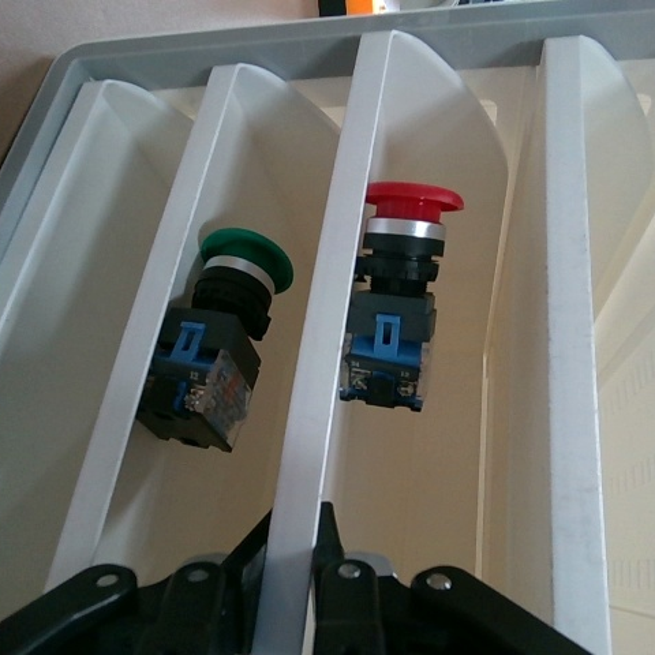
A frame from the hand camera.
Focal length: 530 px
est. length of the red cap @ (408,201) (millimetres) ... 34
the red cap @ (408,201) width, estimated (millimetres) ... 12
